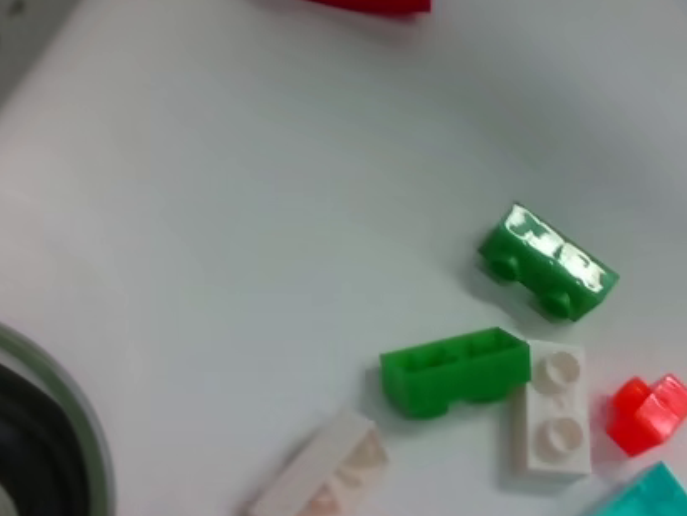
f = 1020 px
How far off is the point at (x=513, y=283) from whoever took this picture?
It's 259mm away.
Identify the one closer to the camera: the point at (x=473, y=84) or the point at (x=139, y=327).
The point at (x=139, y=327) sits closer.
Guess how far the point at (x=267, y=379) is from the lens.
Close to 236mm.
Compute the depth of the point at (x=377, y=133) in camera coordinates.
I'd say 270mm.
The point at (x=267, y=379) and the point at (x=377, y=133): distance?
Somewhere around 75mm.
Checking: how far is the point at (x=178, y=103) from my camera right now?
It's roughly 261mm from the lens.
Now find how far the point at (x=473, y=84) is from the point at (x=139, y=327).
About 115mm apart.
